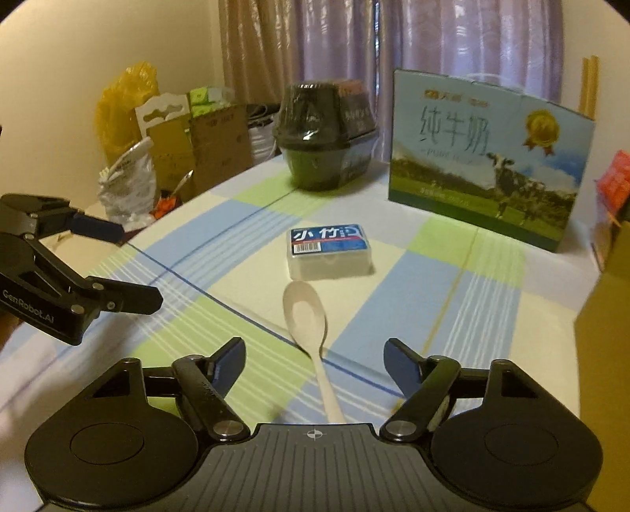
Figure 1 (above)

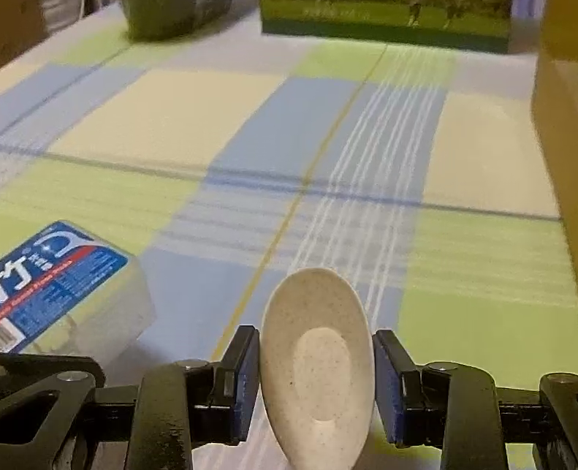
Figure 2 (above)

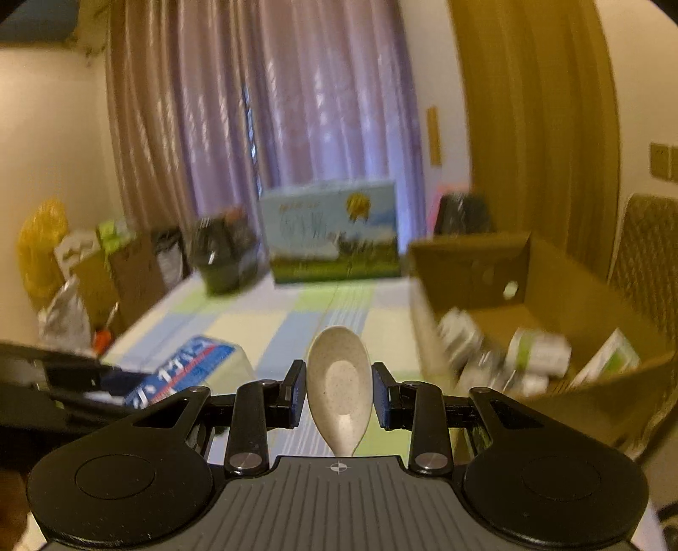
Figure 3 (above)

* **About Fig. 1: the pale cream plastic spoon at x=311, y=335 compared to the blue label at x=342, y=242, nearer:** pale cream plastic spoon
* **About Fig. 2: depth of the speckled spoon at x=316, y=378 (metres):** 0.142
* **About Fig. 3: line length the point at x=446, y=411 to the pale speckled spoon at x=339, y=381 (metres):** 0.070
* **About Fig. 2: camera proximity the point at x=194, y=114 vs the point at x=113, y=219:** point at x=113, y=219
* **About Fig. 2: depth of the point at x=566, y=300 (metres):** 0.258
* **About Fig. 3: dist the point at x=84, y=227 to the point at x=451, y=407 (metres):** 2.184
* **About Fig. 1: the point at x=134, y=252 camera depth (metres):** 0.365
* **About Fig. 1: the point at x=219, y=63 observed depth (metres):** 1.487
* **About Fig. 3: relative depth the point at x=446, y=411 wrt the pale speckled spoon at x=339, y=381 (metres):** -0.063
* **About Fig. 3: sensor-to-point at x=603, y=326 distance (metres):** 0.262
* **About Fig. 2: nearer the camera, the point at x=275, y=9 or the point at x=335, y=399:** point at x=335, y=399
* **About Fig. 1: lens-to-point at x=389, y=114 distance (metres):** 1.188
